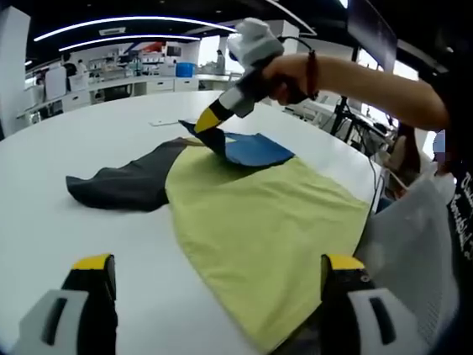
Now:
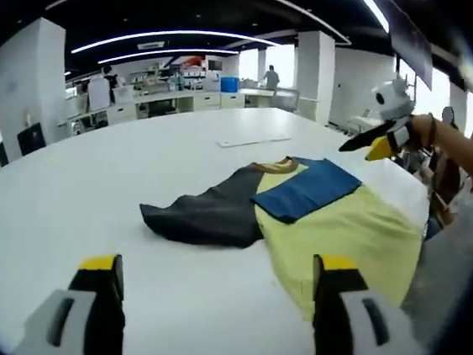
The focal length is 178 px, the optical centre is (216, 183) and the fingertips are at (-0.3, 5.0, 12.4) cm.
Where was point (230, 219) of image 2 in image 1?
[140, 186]
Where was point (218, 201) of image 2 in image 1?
[136, 172]
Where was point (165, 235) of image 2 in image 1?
[85, 203]
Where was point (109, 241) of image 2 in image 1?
[39, 213]
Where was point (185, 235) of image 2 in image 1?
[100, 202]
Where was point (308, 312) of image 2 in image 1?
[208, 275]
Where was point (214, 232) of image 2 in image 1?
[125, 198]
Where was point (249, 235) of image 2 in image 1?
[155, 200]
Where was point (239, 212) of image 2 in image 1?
[149, 180]
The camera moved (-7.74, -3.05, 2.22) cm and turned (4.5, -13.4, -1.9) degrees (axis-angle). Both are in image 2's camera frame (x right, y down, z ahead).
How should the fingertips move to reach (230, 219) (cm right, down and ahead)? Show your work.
Match in image 1: (140, 186)
Lens distortion: too large to triangulate
Depth: about 25.8 cm
Right of the camera = (x - centre x) * depth / focal length = (230 - 216) * 25.8 / 178 = 2.0 cm
Down from the camera = (y - centre y) * depth / focal length = (219 - 183) * 25.8 / 178 = 5.2 cm
From the fingertips = (right, down, depth) - fingertips = (2.0, 5.2, 25.8) - (-0.3, 5.0, 12.4) = (2.3, 0.2, 13.4) cm
Between the fingers? no
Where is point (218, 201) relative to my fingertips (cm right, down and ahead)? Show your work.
Match in image 1: (136, 172)
Lens distortion: too large to triangulate
Depth: about 30.7 cm
Right of the camera: about 0.5 cm
Down from the camera: about 3.0 cm
From the fingertips = (right, down, depth) - fingertips = (0.5, 3.0, 30.7) - (-0.3, 5.0, 12.4) = (0.8, -2.0, 18.3) cm
Between the fingers? no
